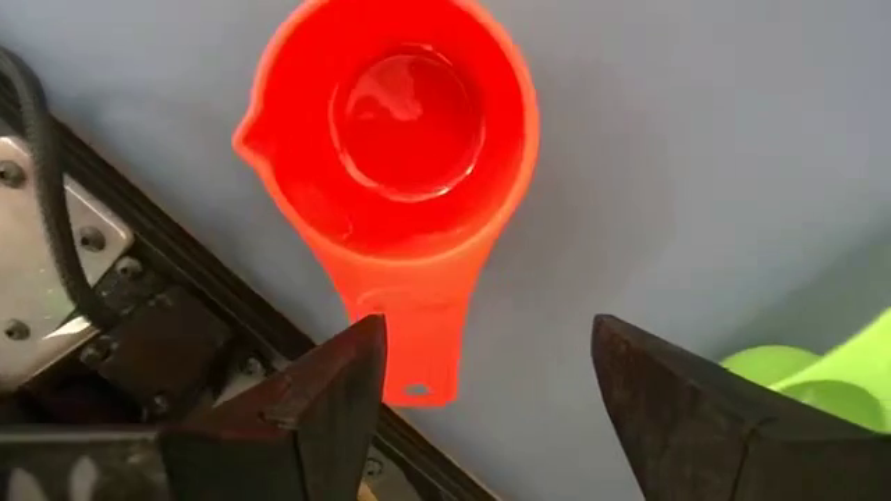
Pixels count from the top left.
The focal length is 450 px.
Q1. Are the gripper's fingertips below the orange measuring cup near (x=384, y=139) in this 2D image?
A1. Yes.

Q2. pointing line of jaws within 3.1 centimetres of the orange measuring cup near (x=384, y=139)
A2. No

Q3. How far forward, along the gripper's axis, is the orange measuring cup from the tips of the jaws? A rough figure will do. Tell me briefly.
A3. Still 7 centimetres.

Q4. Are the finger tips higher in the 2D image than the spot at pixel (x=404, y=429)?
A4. Yes.

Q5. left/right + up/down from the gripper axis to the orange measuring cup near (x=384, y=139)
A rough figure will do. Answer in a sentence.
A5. Shift 3 centimetres to the left and 4 centimetres up.

